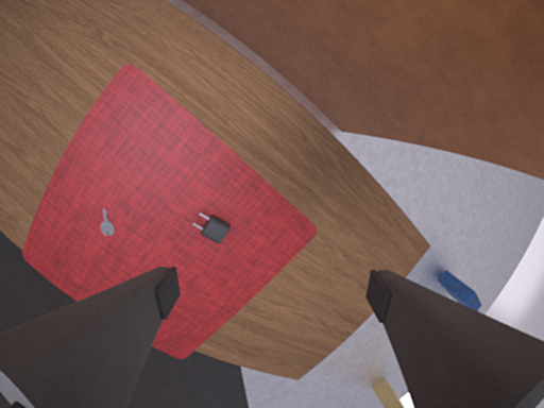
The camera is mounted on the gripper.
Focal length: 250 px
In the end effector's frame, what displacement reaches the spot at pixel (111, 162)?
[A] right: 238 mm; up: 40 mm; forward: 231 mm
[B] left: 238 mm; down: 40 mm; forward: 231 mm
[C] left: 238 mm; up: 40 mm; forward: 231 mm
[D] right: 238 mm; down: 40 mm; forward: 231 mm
[C]
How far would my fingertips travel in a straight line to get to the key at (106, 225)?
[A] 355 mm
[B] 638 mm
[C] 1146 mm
[A]
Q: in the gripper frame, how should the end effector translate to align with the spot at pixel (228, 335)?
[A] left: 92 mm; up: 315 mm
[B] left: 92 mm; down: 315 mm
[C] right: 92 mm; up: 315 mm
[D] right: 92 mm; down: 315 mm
[B]
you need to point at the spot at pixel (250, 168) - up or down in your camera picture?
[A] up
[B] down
[A]
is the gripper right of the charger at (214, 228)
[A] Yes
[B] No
[A]
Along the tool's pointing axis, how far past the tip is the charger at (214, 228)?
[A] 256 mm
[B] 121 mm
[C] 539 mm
[A]
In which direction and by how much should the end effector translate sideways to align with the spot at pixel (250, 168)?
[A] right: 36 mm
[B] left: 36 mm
[B]
